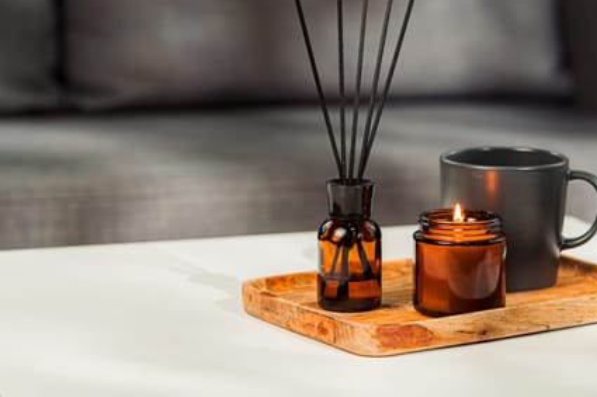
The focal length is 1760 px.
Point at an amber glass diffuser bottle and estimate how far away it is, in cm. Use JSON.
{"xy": [350, 250], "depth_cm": 120.5}
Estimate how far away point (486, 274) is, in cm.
118.2
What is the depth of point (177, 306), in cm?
124.4
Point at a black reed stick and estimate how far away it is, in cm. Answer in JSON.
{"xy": [342, 54], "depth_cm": 120.6}
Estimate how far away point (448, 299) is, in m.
1.179
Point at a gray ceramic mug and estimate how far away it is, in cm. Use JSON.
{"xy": [521, 204], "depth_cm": 125.9}
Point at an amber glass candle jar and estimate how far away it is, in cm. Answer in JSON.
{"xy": [458, 263], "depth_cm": 117.8}
